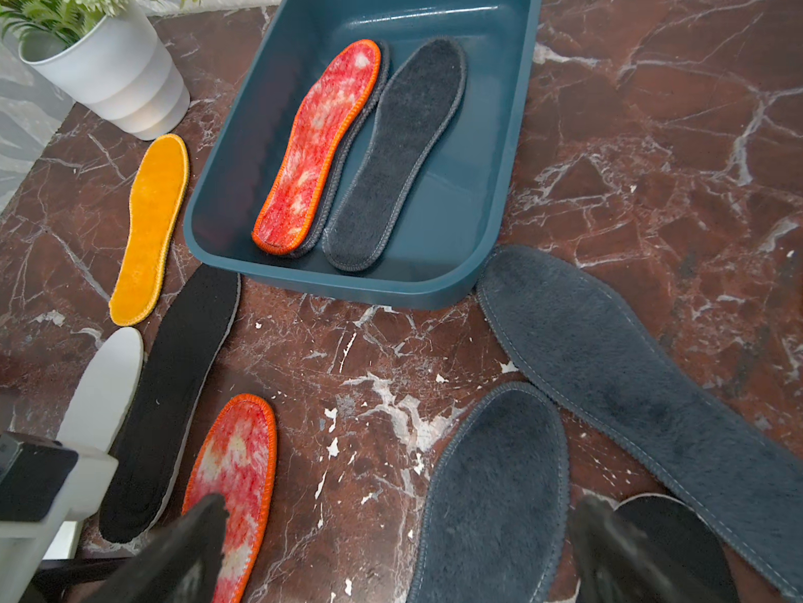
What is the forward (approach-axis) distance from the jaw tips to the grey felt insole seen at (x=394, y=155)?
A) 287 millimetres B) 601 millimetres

A

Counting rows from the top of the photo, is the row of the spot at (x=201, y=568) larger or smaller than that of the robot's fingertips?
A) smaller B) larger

B

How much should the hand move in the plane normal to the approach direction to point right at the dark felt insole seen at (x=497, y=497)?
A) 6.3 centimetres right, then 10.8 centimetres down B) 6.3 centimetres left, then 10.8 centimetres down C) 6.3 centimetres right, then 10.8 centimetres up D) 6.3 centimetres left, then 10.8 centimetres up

A

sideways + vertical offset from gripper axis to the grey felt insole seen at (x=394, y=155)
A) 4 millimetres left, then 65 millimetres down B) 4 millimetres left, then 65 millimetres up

B

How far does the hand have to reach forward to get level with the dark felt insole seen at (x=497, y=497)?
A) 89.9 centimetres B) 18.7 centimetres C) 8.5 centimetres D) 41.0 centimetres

C

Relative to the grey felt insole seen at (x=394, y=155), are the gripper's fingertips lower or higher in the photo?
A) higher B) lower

B

